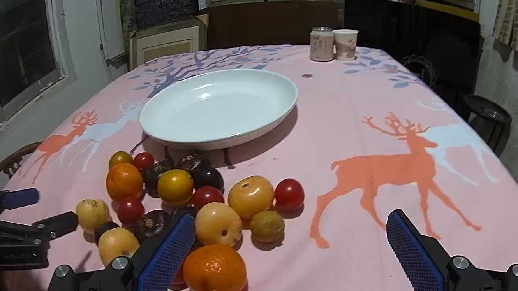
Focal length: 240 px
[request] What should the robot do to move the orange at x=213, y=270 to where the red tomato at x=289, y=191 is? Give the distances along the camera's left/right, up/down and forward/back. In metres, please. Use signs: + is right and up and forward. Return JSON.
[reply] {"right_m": 0.049, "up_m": 0.040, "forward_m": 0.079}
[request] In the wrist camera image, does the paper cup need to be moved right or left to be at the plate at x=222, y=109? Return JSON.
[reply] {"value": "left"}
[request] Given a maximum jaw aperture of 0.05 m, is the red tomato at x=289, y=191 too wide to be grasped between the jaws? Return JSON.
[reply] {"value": false}
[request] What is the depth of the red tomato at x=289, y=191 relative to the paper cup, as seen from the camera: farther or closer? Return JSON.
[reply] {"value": "closer"}
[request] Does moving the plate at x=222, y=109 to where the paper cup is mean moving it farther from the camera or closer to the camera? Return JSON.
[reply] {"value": "farther"}
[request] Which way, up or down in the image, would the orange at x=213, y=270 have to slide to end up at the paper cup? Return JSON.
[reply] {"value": "up"}
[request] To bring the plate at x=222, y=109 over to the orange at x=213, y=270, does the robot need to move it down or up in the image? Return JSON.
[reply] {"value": "down"}
